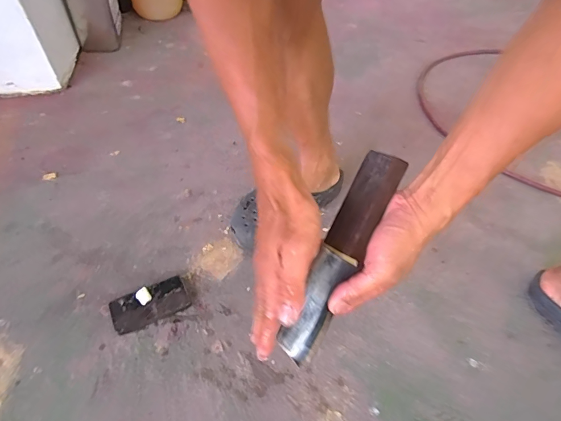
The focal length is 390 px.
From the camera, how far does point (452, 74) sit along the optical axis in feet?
3.767

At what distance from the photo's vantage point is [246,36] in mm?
338

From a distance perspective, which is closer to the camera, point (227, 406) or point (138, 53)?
point (227, 406)

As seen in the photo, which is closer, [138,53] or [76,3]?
[76,3]

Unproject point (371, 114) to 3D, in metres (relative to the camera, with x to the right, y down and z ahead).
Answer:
(0.234, -0.249, 0.998)

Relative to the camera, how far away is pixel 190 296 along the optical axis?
0.679 metres

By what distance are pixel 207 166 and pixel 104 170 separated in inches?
8.78

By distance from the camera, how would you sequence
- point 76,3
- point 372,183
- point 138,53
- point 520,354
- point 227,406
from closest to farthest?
point 372,183 → point 227,406 → point 520,354 → point 76,3 → point 138,53

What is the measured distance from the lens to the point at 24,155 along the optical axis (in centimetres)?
87.4

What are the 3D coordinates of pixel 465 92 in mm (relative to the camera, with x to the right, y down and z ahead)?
(506, -324, 1061)

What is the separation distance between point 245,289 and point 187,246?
144 millimetres

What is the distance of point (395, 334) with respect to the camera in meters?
0.662

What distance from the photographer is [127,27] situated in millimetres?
1188

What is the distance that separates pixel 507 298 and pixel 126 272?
0.703 m

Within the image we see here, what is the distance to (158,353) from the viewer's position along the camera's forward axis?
0.622 m

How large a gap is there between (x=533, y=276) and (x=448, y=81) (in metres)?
0.627

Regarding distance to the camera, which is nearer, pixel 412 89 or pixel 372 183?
pixel 372 183

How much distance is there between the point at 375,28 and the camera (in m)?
1.329

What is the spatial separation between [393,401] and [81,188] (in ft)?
2.357

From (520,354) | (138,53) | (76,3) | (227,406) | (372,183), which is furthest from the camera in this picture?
(138,53)

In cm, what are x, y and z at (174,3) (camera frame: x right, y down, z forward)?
(-34.3, -67.5, 125.9)

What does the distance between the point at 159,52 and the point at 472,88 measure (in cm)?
91.2

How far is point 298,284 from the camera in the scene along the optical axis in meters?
0.345
